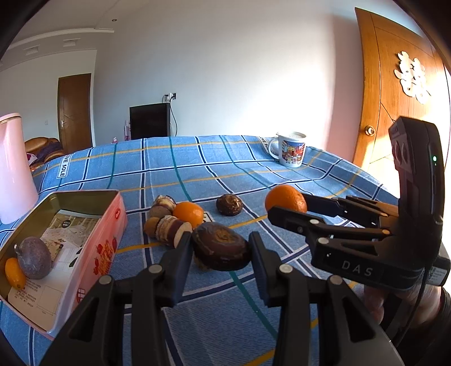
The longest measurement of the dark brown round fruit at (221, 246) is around 4.2 centimeters.
